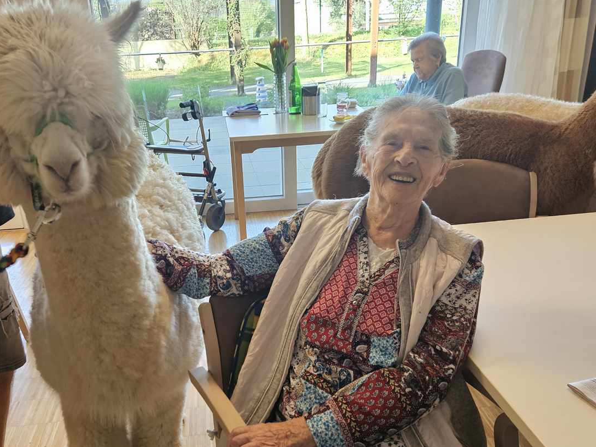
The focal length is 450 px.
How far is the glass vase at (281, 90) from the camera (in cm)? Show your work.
Edge pixels: (280, 74), (281, 113)
True span: about 27.4 cm
Span in the image = sqrt((281 - 280)^2 + (113 - 74)^2) = 39 px
Distance from the camera = focal length * true span / span in the image = 450 * 27.4 / 39 = 316.2 cm
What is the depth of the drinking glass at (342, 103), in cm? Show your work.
Edge pixels: (342, 92), (342, 115)
True span: about 15.4 cm
Span in the image = 115 - 92 = 23 px
Distance from the camera = focal length * true span / span in the image = 450 * 15.4 / 23 = 301.3 cm
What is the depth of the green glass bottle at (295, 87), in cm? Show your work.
Edge pixels: (295, 61), (295, 114)
True span: about 36.1 cm
Span in the image = 114 - 61 = 53 px
Distance from the camera = focal length * true span / span in the image = 450 * 36.1 / 53 = 306.5 cm
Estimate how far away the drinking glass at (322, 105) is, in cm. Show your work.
Edge pixels: (322, 81), (322, 117)
True span: about 27.0 cm
Span in the image = 117 - 81 = 36 px
Distance from the camera = focal length * true span / span in the image = 450 * 27.0 / 36 = 337.5 cm
